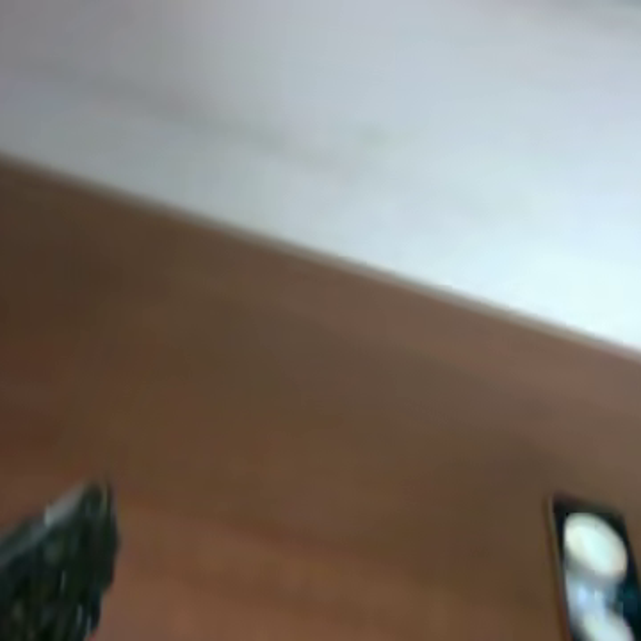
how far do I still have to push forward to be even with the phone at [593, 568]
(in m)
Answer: 0.255 metres
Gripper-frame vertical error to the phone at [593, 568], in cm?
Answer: Down by 30.7 centimetres
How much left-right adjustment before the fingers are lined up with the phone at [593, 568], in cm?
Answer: Right by 15.8 centimetres
